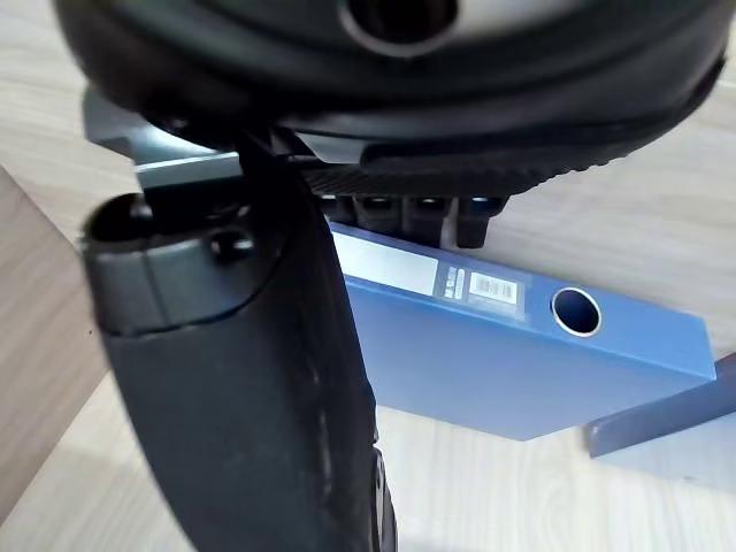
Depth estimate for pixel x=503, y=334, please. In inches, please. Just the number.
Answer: 6.5
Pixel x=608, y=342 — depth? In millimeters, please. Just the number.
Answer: 157
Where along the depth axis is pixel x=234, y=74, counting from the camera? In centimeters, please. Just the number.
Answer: 4.5
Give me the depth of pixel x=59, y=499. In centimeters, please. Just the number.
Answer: 31.3
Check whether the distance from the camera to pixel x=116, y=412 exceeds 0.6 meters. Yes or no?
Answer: no
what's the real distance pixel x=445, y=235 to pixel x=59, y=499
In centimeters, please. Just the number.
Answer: 42.1
